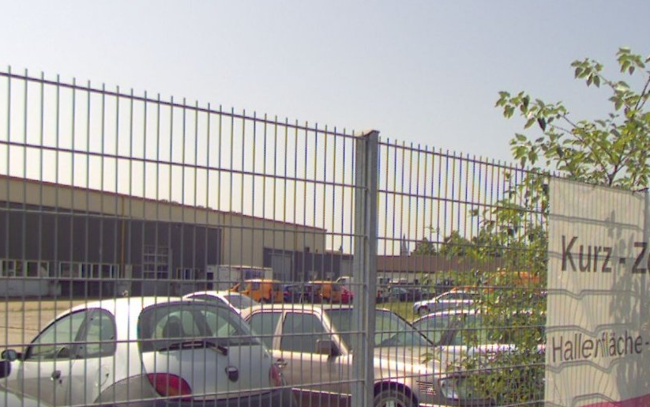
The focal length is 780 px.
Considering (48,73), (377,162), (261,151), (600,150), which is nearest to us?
(48,73)

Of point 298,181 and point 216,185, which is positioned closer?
point 216,185

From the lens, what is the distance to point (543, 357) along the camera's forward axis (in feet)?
14.9

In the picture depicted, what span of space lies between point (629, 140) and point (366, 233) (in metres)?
3.27

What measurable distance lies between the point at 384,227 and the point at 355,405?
166 inches

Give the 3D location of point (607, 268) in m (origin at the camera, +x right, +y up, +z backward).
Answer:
(1.69, -0.38, -4.79)

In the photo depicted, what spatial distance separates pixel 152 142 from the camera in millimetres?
2703

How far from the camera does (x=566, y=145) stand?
6.09 meters

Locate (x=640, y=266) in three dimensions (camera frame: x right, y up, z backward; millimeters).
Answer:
(1987, -393, -5063)

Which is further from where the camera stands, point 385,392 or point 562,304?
point 385,392

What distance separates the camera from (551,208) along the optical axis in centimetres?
441

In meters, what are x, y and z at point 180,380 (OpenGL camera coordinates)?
(-1.05, -1.23, -5.54)

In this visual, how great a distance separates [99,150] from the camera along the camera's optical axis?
101 inches

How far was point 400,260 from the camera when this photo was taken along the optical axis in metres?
3.49

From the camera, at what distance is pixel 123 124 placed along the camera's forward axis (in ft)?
8.70

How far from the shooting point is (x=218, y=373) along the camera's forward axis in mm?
5723

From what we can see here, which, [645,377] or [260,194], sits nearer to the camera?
[260,194]

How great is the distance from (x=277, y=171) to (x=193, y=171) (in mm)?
363

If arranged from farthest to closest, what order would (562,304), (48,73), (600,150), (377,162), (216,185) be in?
(600,150)
(562,304)
(377,162)
(216,185)
(48,73)

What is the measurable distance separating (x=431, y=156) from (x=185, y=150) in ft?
4.19

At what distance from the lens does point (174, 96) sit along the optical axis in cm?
284

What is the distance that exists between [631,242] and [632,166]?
578 mm

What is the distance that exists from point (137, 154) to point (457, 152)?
1582 mm
